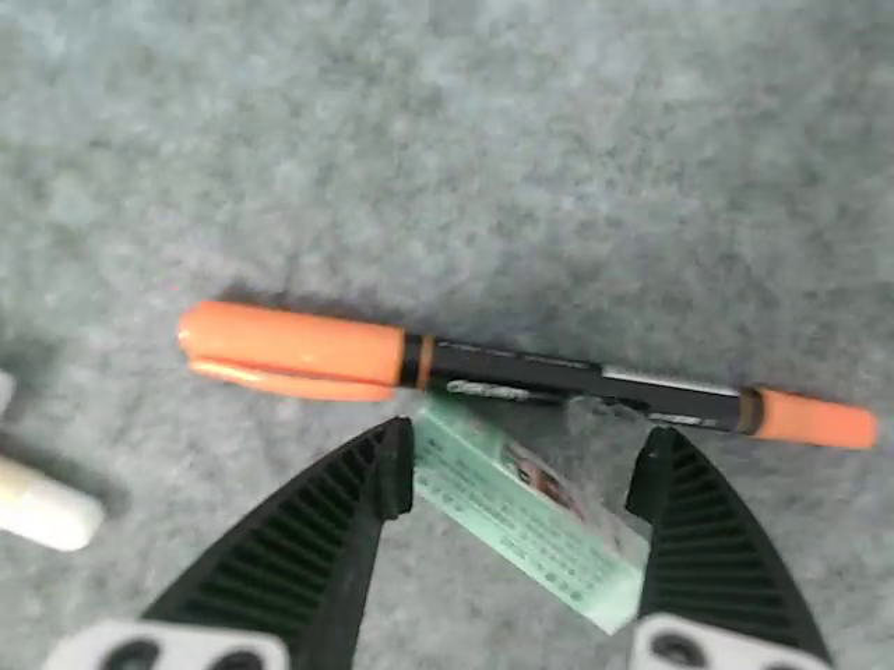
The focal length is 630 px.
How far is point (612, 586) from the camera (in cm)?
12.6
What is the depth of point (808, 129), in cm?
12.3
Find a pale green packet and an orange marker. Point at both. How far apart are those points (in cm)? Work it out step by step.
Pale green packet: pixel (477, 473), depth ~ 12.4 cm
Orange marker: pixel (266, 349), depth ~ 11.6 cm
Gap across the image ~ 4.6 cm
Depth gap = 12.4 - 11.6 = 0.8 cm
Straight-line distance = sqrt(gap across the image**2 + depth gap**2) = sqrt(4.6**2 + 0.8**2) = 4.7 cm
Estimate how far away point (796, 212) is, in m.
0.128
